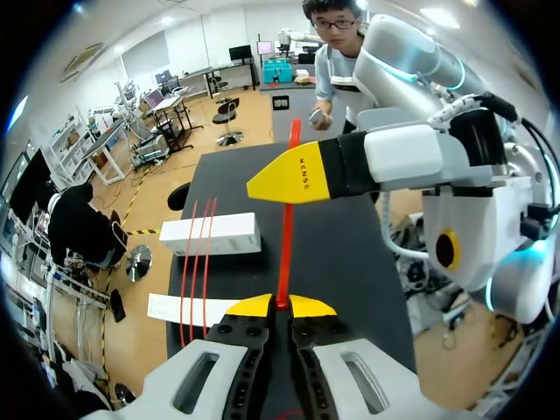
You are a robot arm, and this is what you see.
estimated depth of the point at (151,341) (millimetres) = 921
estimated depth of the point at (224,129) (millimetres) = 2530
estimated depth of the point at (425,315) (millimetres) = 798
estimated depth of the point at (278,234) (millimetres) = 551
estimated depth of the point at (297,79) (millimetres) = 1404
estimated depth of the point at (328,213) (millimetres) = 590
